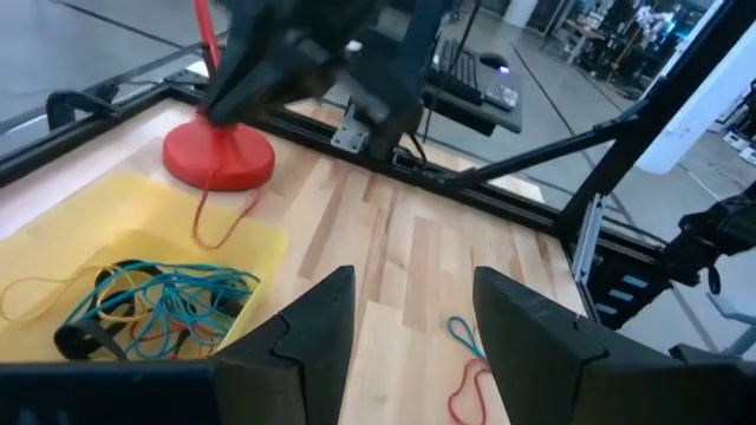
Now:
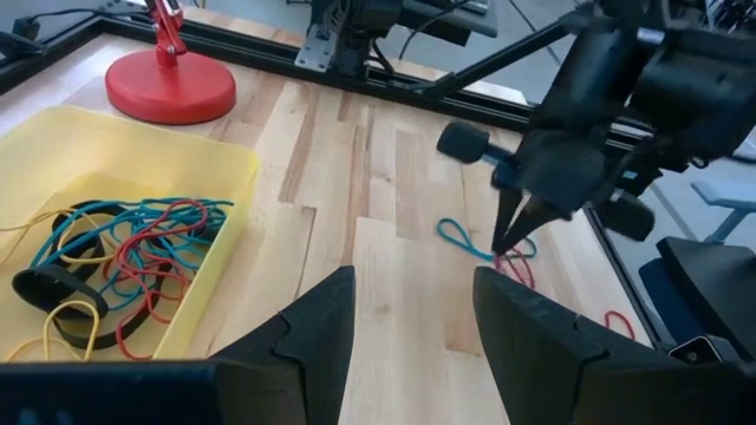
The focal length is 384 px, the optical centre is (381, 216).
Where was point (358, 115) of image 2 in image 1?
[382, 197]
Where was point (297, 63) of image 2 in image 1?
[332, 142]
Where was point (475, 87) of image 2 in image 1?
[496, 181]
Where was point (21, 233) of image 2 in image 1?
[65, 286]
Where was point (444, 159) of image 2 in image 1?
[458, 252]
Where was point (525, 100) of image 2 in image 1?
[541, 198]
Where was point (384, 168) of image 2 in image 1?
[399, 253]
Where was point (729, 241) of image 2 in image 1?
[749, 358]
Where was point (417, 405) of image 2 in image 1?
out of view
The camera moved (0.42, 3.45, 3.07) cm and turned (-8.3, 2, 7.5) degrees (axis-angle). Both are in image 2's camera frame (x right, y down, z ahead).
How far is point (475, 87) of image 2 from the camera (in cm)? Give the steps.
Same point in image 1: (496, 181)
Lens distortion: small
With the camera's turn undone = (496, 181) rotated by (8.3, -2, -7.5) degrees = (475, 110)
Disparity in y = 110 - 87 = 23 px
Pixels from centre = 110 - 216 = -106 px
Depth = (focal length * move down - pixels from centre * move ahead) / disparity = (384 * 3.45 - (-106) * 3.07) / 23 = (1324.8 - (-325.42)) / 23 = 1650.22 / 23 = 71.7 cm
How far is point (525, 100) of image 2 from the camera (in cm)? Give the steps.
Same point in image 1: (541, 198)
Lens distortion: small
With the camera's turn undone = (541, 198) rotated by (8.3, -2, -7.5) degrees = (521, 122)
Disparity in y = 122 - 100 = 22 px
Pixels from centre = 122 - 216 = -94 px
Depth = (focal length * move down - pixels from centre * move ahead) / disparity = (384 * 3.45 - (-94) * 3.07) / 22 = (1324.8 - (-288.58)) / 22 = 1613.38 / 22 = 73.3 cm
